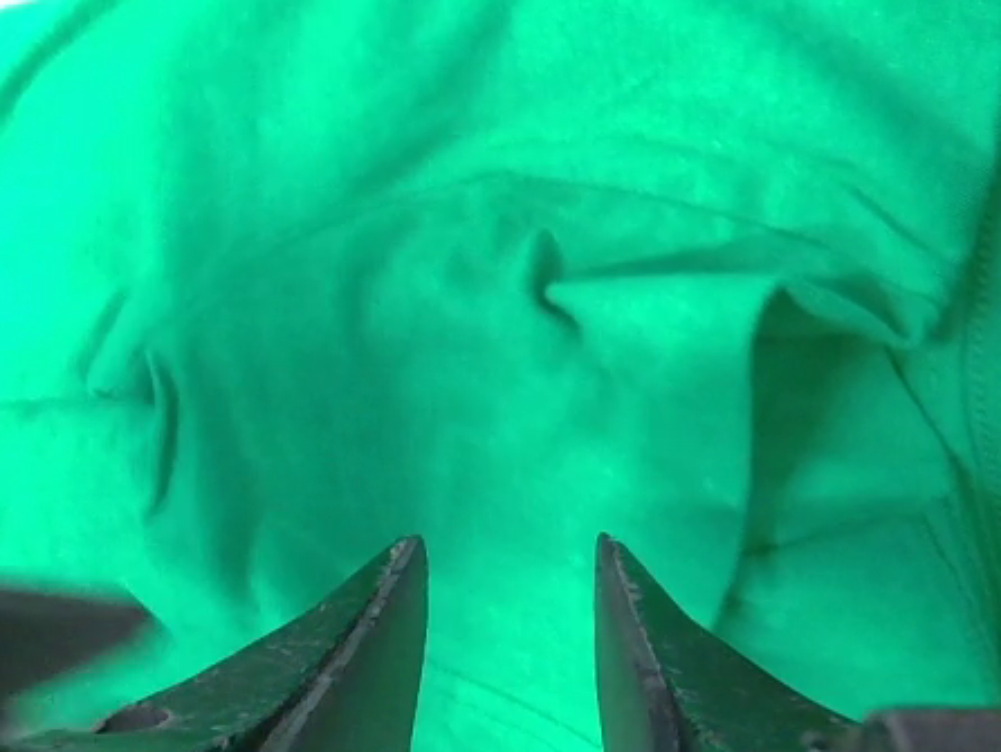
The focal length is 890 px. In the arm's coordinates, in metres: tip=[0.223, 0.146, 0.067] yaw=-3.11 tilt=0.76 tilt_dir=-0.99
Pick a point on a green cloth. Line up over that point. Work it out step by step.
Green cloth: pixel (268, 254)
Where the gripper would land: (611, 494)
Offset right in the picture ≈ -0.085 m
Offset up in the picture ≈ 0.050 m
Picture right, in the arm's axes = (cos(yaw), sin(yaw)) = (cos(-3.11), sin(-3.11)) = (-1.000, -0.032)
Picture up, in the arm's axes = (-sin(yaw), cos(yaw)) = (0.032, -1.000)
Move = offset right × picture right + offset up × picture up = -0.085 × (-1.000, -0.032) + 0.050 × (0.032, -1.000) = (0.087, -0.047) m
New position = tip + move = (0.223, 0.146) + (0.087, -0.047) = (0.310, 0.099) m
Distance to move = √(0.087² + (-0.047)²) = 0.099 m
Lined up before the move (within 0.02 m)? 0.099 ≥ 0.02, so no
